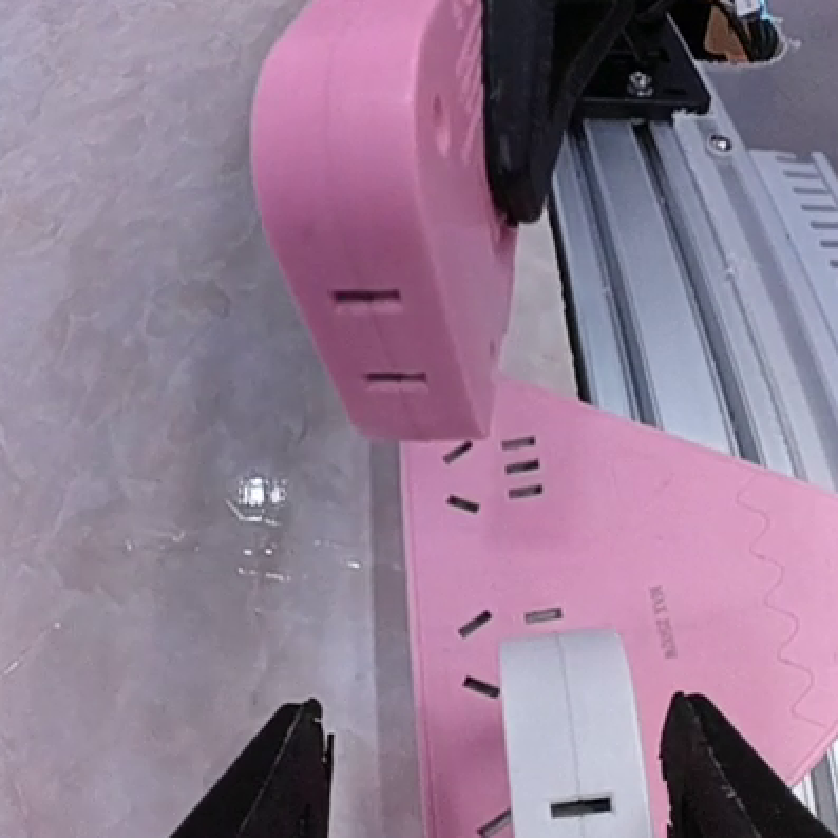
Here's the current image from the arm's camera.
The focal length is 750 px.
Input: distance gripper fingertips→the pink triangular socket board at [765, 594], in inches?
Output: ~2.7 in
